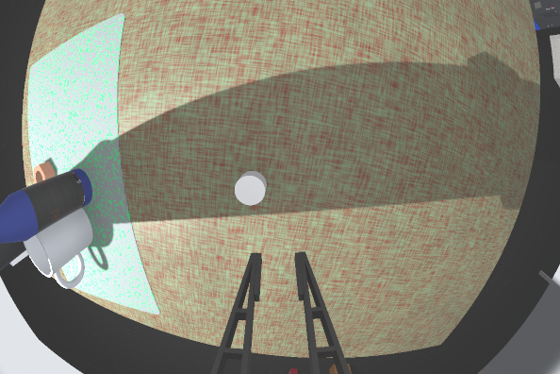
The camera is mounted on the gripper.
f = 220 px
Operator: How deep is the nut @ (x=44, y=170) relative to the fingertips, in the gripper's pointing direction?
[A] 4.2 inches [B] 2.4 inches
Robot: [A] 4.2 inches
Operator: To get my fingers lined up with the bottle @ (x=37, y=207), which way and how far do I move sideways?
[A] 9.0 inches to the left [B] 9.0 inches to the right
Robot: [A] 9.0 inches to the left
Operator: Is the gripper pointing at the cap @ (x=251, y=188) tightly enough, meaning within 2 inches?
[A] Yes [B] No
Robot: [A] Yes
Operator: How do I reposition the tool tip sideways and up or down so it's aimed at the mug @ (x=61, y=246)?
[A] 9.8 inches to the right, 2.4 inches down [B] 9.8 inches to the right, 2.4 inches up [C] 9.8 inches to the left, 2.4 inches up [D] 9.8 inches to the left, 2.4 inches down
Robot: [D] 9.8 inches to the left, 2.4 inches down
